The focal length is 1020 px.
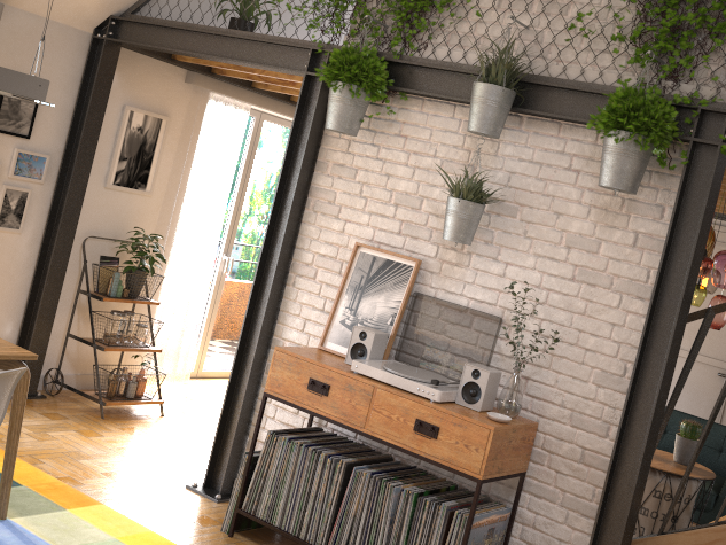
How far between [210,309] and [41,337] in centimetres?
190

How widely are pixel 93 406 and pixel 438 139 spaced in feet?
10.5

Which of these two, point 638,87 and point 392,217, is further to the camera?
point 392,217

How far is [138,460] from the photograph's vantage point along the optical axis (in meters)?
5.98

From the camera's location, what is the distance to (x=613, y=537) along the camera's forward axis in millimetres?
4385

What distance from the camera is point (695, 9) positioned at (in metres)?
4.32

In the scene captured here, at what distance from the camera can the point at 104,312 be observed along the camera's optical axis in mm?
7299

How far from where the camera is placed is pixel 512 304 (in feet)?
15.8

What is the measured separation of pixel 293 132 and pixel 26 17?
194 cm

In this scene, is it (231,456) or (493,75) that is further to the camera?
(231,456)

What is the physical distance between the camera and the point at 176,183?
7453mm

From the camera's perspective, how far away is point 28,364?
6.69 meters

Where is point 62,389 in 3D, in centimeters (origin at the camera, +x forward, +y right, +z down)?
(716, -204, 79)

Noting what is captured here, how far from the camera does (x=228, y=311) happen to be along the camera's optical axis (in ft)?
28.3

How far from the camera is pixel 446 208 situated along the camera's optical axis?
4.78 m

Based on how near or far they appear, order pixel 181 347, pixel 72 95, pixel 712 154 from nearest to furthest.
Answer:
pixel 712 154, pixel 72 95, pixel 181 347

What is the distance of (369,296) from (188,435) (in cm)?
215

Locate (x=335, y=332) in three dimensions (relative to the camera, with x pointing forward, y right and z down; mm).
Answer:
(5251, -138, 304)

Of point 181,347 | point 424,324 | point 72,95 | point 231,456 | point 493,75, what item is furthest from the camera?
point 181,347

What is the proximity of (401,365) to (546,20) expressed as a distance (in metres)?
1.81

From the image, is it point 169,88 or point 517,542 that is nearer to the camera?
point 517,542

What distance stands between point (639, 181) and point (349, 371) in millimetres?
1603

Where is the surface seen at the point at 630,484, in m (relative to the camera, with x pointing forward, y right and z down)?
(4.36, 1.15, 0.92)
